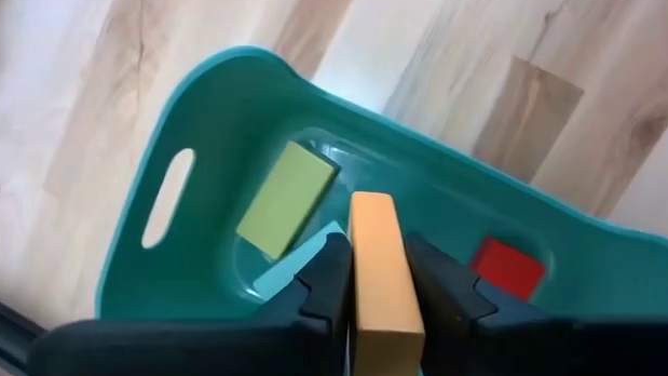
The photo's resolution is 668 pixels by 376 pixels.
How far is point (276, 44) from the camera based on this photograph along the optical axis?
20.1cm

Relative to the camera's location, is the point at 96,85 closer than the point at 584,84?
No

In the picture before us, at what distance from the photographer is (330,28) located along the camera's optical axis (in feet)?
0.640

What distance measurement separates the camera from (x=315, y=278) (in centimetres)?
7.4

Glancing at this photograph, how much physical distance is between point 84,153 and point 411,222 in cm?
21.3

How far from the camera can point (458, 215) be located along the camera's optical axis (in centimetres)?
19.0

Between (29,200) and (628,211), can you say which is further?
(29,200)

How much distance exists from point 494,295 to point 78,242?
267 millimetres

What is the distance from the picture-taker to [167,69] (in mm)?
213

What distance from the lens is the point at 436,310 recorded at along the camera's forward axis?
0.232ft

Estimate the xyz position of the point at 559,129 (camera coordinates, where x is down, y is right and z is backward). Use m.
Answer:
(-0.031, 0.119, -0.181)

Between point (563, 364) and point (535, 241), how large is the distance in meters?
0.167

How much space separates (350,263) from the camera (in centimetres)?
8.4

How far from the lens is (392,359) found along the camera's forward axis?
0.231 ft

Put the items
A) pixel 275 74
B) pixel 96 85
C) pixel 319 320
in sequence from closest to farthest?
pixel 319 320 → pixel 275 74 → pixel 96 85

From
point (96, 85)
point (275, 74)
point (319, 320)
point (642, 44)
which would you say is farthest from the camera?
point (96, 85)

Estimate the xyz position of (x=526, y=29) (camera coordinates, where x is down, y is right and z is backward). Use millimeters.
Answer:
(-82, 100, -179)

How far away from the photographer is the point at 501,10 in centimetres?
18.0

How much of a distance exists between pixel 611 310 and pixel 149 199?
0.204m

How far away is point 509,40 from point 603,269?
121 millimetres

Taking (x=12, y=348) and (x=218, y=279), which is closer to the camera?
(x=218, y=279)

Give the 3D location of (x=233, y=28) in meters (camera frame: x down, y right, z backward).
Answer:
(-0.093, -0.058, -0.204)

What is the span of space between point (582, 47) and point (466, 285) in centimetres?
17.3
